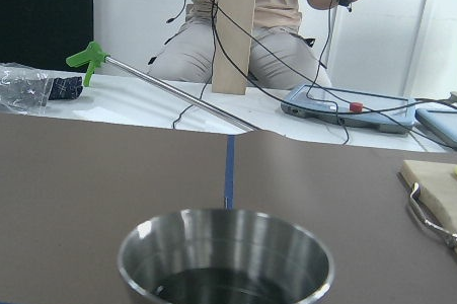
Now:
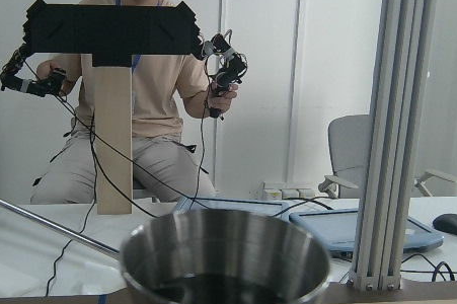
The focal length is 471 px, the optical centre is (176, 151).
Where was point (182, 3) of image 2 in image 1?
out of view
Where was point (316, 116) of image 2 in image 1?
[449, 29]
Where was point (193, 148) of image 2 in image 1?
[311, 42]
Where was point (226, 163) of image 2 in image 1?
[337, 73]
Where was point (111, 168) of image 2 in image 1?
[231, 45]
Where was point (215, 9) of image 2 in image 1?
out of view
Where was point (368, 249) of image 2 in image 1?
out of view
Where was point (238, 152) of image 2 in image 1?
[352, 62]
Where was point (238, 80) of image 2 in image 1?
out of view
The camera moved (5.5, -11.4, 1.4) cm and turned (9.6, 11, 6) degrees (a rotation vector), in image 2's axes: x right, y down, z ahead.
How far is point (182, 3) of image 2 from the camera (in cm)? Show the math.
In image 1: out of view, so can't triangulate
Depth ≈ 117.7 cm
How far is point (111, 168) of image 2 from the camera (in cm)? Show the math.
In image 1: (231, 45)
Lens distortion: small
With the camera's turn undone = (231, 45) rotated by (-9.6, -11, -6) degrees = (133, 126)
Shift in y = 126 - 168 = -42 px
Pixels from centre = 126 - 151 = -25 px
Depth = (focal length × move down - pixels from centre × move ahead) / shift = (471 × (-11.4) - (-25) × 1.4) / (-42) = (-5369.4 - (-35)) / (-42) = -5334.4 / (-42) = 127.0 cm
